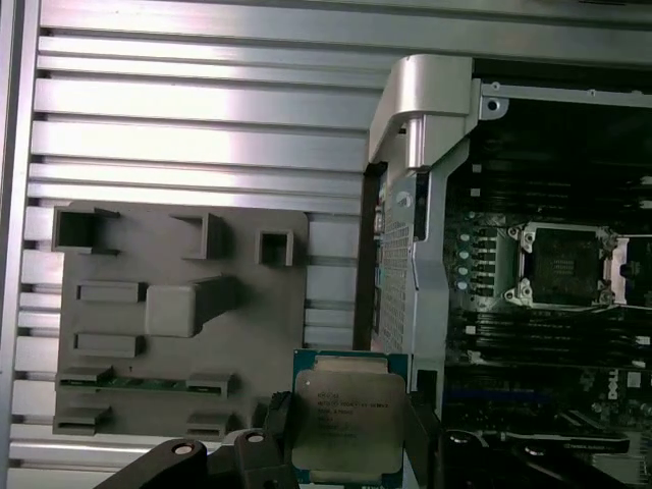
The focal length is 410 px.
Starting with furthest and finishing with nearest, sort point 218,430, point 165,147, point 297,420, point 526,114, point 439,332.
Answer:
point 165,147, point 218,430, point 526,114, point 439,332, point 297,420

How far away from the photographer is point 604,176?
351mm

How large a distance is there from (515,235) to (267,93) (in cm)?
25.8

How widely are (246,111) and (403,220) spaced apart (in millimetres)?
222

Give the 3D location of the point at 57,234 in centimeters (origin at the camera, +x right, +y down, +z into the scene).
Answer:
(-21.6, -1.2, 32.3)

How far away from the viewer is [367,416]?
0.500ft

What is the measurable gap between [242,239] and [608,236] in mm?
322

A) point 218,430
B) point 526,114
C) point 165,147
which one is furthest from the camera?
point 165,147

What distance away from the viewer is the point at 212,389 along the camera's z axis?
0.340m

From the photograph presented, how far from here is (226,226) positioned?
1.195 ft

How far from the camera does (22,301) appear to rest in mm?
366

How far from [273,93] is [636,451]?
0.448m

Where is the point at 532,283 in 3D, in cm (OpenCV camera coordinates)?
(18.0, 2.9, 34.9)

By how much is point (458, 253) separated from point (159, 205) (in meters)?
0.270

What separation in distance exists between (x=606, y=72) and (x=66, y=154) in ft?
1.367

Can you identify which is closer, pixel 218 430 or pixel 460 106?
pixel 460 106

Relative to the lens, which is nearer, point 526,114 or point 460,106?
point 460,106

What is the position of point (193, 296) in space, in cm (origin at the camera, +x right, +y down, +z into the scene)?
(-7.3, 2.6, 22.4)

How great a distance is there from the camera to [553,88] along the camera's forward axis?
0.666 ft

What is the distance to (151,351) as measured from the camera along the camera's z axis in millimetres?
360

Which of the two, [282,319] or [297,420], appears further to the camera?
[282,319]

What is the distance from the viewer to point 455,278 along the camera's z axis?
1.147 feet

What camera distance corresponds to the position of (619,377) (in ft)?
1.150
